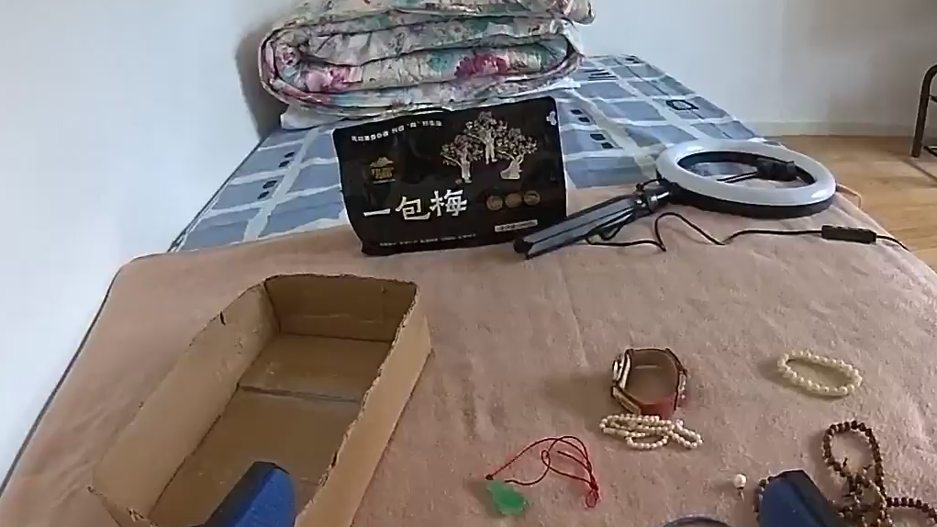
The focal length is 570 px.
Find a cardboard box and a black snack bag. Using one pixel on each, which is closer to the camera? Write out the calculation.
Cardboard box: pixel (303, 375), depth ≈ 44.8 cm
Black snack bag: pixel (466, 176), depth ≈ 57.9 cm
Depths: 44.8 < 57.9
Answer: cardboard box
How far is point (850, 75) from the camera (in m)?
1.717
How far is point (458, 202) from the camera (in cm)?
58.7
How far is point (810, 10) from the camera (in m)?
1.578
